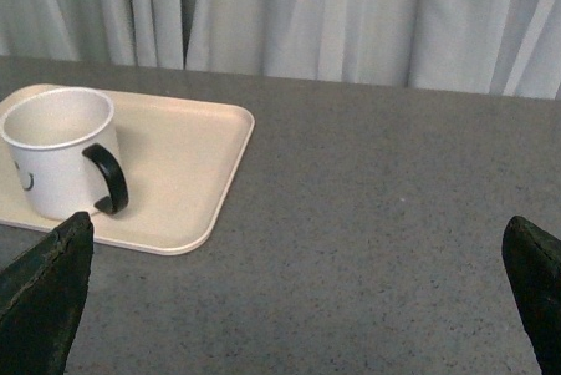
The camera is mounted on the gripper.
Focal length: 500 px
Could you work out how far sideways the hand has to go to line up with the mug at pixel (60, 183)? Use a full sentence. The horizontal offset in the image from the tool tip to the mug at pixel (60, 183) is 0.175 meters left.
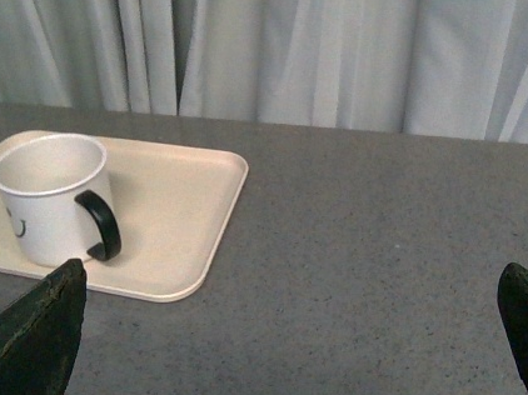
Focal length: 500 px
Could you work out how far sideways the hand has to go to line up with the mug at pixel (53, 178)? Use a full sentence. The horizontal offset in the image from the tool tip to the mug at pixel (53, 178) is 0.202 meters left.
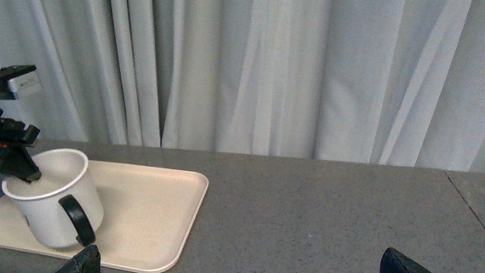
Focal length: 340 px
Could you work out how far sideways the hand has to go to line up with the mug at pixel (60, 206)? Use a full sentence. The horizontal offset in the image from the tool tip to the mug at pixel (60, 206) is 0.181 meters left.
